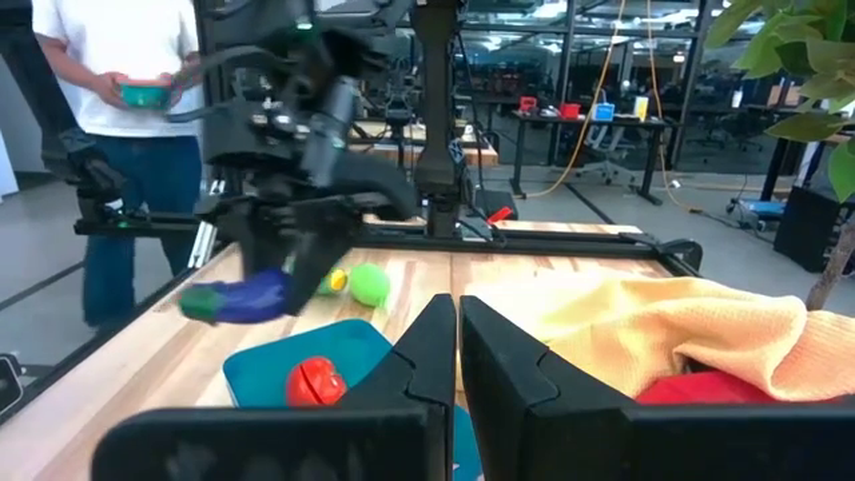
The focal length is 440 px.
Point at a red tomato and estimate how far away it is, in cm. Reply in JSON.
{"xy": [315, 388], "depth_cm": 32.8}
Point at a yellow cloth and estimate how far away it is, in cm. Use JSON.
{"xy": [636, 325], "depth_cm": 32.8}
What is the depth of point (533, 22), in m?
4.27
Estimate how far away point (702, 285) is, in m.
0.41
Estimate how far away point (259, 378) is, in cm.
35.7
